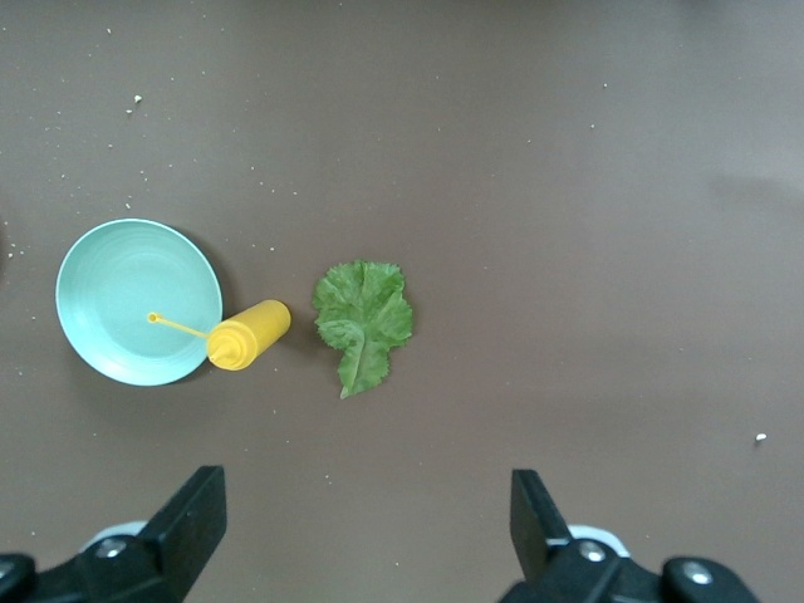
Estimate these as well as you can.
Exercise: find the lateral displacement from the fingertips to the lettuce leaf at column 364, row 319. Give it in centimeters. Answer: Looks like 3.3 cm left.
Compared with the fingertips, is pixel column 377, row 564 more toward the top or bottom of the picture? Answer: Pixel column 377, row 564 is closer to the bottom edge than the fingertips.
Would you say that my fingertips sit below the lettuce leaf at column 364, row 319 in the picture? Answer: Yes.
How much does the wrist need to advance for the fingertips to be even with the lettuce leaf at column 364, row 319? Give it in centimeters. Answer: Approx. 41.6 cm.
